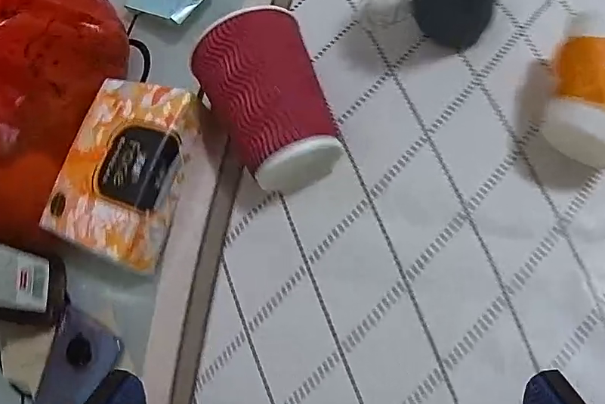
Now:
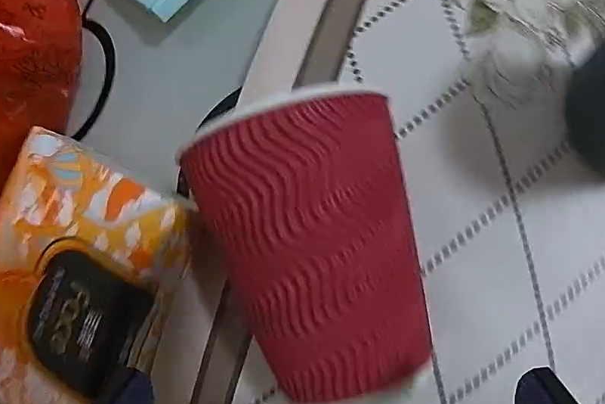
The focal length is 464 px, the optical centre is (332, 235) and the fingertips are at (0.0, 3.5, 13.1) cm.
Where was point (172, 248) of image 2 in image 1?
[189, 118]
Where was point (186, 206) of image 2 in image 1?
[196, 93]
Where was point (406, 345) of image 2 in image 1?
[314, 121]
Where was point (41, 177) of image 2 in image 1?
[111, 98]
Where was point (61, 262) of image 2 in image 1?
[123, 135]
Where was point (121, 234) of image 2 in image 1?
[160, 109]
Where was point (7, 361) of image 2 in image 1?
[80, 205]
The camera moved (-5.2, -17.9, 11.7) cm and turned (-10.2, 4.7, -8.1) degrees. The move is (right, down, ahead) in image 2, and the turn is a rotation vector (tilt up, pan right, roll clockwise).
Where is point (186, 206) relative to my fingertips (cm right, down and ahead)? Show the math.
In image 1: (196, 93)
Lens distortion: too large to triangulate
Depth ≈ 20.2 cm
Right of the camera ≈ -6.6 cm
Down from the camera ≈ -1.3 cm
From the fingertips = (right, down, depth) − fingertips = (-6.6, -1.3, 20.2) − (0.0, 3.5, 13.1) = (-6.6, -4.8, 7.1) cm
Between the fingers? no
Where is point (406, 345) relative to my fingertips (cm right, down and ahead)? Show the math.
In image 1: (314, 121)
Lens distortion: small
With the camera's turn undone = (314, 121) rotated by (10.2, -4.7, 8.1) degrees = (297, 23)
Shift in y = 23 − 345 = -322 px
Pixels from centre = 23 − 235 = -212 px
Depth = (focal length × move down − pixels from centre × move ahead) ÷ shift = (464 × (-17.9) − (-212) × 11.7) ÷ (-322) = (-8305.6 − (-2480.4)) ÷ (-322) = -5825.2 ÷ (-322) = 18.1 cm
Right of the camera ≈ 3.0 cm
Down from the camera ≈ 4.4 cm
From the fingertips = (right, down, depth) − fingertips = (3.0, 4.4, 18.1) − (0.0, 3.5, 13.1) = (3.0, 0.9, 5.0) cm
Between the fingers? no
